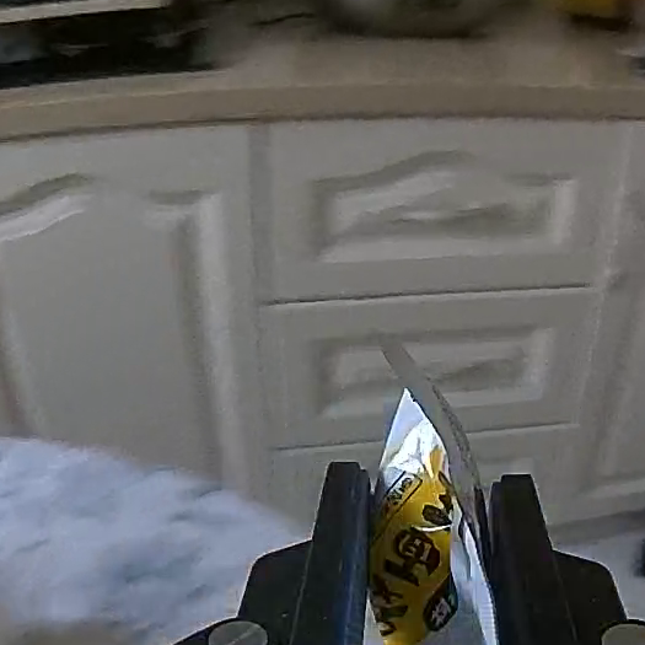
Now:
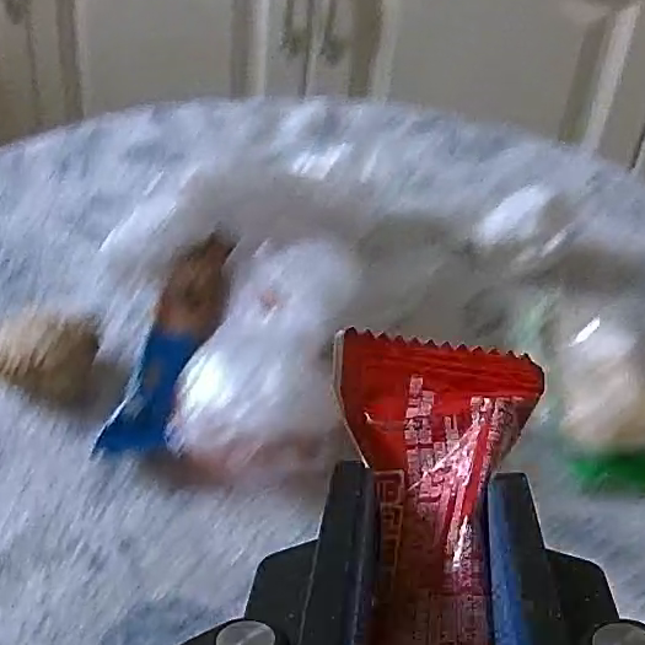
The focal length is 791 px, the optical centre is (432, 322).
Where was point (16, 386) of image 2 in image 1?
out of view
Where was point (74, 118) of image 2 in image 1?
out of view
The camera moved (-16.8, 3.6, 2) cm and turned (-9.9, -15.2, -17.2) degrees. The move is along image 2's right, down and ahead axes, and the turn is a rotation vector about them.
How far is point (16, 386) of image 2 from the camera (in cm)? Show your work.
Same point in image 1: out of view, so can't triangulate
Depth ≈ 29.3 cm
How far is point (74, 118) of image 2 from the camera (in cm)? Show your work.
Same point in image 1: out of view, so can't triangulate
Depth ≈ 106.1 cm
